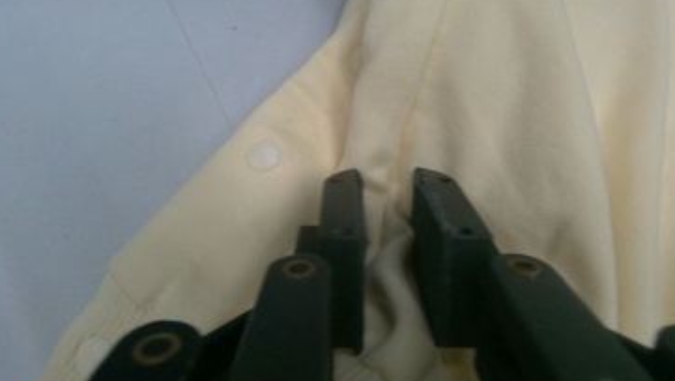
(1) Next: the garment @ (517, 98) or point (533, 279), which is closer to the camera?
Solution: Point (533, 279)
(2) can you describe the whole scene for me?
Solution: a black two-fingered gripper reaches in from the bottom of the view, with a fold of pale cream cloth bunched between its fingers. the cloth looks like a garment with round snap-like fasteners, and it covers most of the right side. a plain pale bluish-grey surface shows at the upper left.
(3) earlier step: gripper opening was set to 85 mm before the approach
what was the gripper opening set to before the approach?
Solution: it was set to 85 mm.
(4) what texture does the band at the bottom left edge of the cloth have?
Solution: ribbed, with fine parallel lines
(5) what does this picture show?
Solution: a black gripper with its fingers on either side of a fold in a pale cream garment lying on a light surface.
